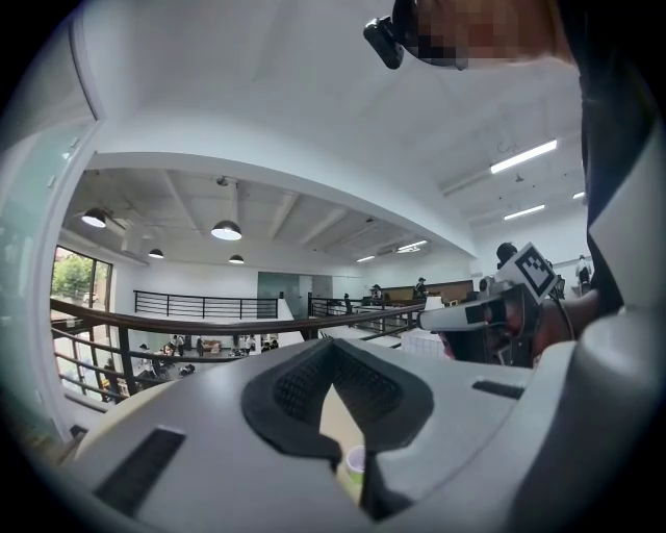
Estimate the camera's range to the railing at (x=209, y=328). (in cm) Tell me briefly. Approximately 78 cm.
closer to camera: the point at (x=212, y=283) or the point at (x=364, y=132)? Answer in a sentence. The point at (x=364, y=132) is closest.
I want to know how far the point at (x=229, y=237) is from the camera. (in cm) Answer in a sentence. That's 242 cm.
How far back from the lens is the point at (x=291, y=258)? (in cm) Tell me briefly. 698 cm or so.
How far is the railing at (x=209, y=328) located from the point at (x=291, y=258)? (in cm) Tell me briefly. About 633 cm.
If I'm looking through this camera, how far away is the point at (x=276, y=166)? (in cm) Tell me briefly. Roughly 112 cm from the viewpoint.
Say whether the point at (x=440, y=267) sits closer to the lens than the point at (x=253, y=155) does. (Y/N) N.
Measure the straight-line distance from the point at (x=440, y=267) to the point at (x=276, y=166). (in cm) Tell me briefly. Around 673 cm.
